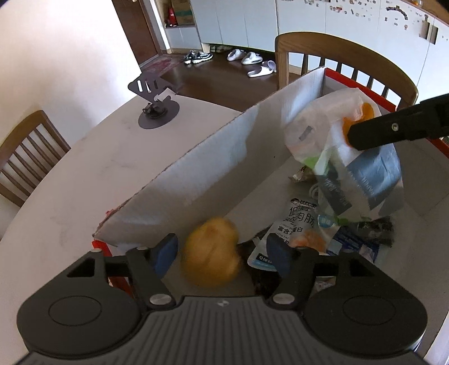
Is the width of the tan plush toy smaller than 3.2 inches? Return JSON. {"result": true}
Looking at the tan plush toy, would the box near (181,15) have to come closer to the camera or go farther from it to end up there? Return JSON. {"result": "closer"}
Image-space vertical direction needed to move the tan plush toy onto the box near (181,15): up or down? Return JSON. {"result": "up"}
